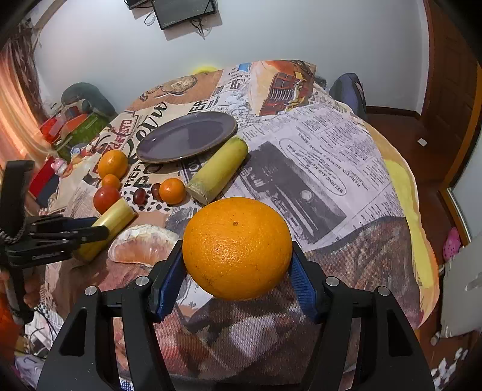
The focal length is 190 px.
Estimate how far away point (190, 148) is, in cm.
30.1
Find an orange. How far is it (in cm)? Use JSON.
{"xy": [237, 247], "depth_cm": 8.1}
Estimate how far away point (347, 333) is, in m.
0.042
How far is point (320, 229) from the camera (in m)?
0.168
